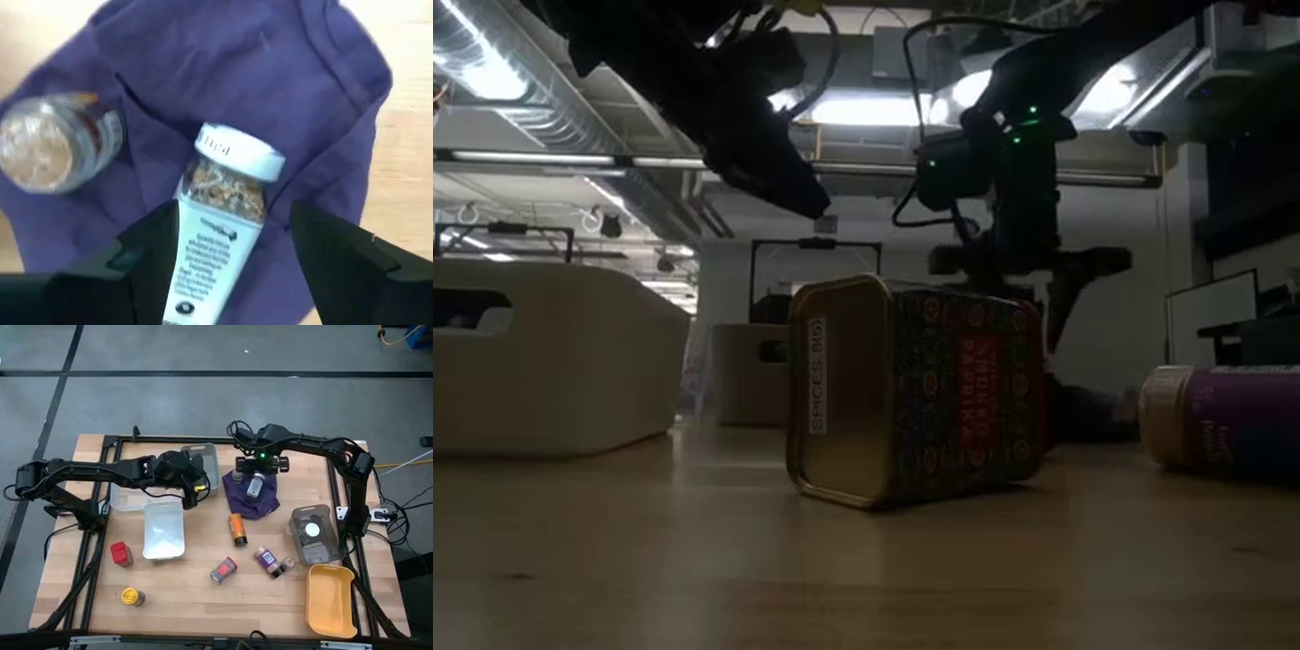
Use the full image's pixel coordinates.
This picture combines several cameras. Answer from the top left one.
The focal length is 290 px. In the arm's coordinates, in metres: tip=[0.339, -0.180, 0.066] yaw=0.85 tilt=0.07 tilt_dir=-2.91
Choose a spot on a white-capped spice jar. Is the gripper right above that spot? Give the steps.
White-capped spice jar: pixel (222, 212)
Going straight down, the gripper lands at: (239, 187)
Error right in the picture ≈ -0.008 m
Error up in the picture ≈ -0.011 m
Picture right, in the arm's axes = (cos(yaw), sin(yaw)) = (cos(0.85), sin(0.85)) = (0.660, 0.751)
Picture up, in the arm's axes = (-sin(yaw), cos(yaw)) = (-0.751, 0.660)
Move = error right × picture right + error up × picture up = -0.008 × (0.660, 0.751) + (-0.011) × (-0.751, 0.660) = (0.003, -0.013) m
New position = tip + move = (0.339, -0.180) + (0.003, -0.013) = (0.342, -0.193) m
Length of the move = √(0.003² + (-0.013)²) = 0.013 m
Lined up (within 0.02 m)? 0.013 < 0.02, so yes
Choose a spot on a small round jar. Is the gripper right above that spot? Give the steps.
Small round jar: pixel (50, 145)
Going straight down, the gripper lands at: (239, 187)
Error right in the picture ≈ -0.074 m
Error up in the picture ≈ 0.023 m
Picture right, in the arm's axes = (cos(yaw), sin(yaw)) = (cos(0.85), sin(0.85)) = (0.660, 0.751)
Picture up, in the arm's axes = (-sin(yaw), cos(yaw)) = (-0.751, 0.660)
Move = error right × picture right + error up × picture up = -0.074 × (0.660, 0.751) + 0.023 × (-0.751, 0.660) = (-0.066, -0.040) m
New position = tip + move = (0.339, -0.180) + (-0.066, -0.040) = (0.273, -0.220) m
Length of the move = √((-0.066)² + (-0.040)²) = 0.077 m
Lined up (within 0.02 m)? 0.077 ≥ 0.02, so no
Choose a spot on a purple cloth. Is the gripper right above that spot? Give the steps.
Purple cloth: pixel (285, 81)
Going straight down, the gripper lands at: (239, 187)
Error right in the picture ≈ 0.023 m
Error up in the picture ≈ 0.045 m
Picture right, in the arm's axes = (cos(yaw), sin(yaw)) = (cos(0.85), sin(0.85)) = (0.660, 0.751)
Picture up, in the arm's axes = (-sin(yaw), cos(yaw)) = (-0.751, 0.660)
Move = error right × picture right + error up × picture up = 0.023 × (0.660, 0.751) + 0.045 × (-0.751, 0.660) = (-0.019, 0.047) m
New position = tip + move = (0.339, -0.180) + (-0.019, 0.047) = (0.320, -0.133) m
Length of the move = √((-0.019)² + 0.047²) = 0.051 m
Lined up (within 0.02 m)? 0.051 ≥ 0.02, so no
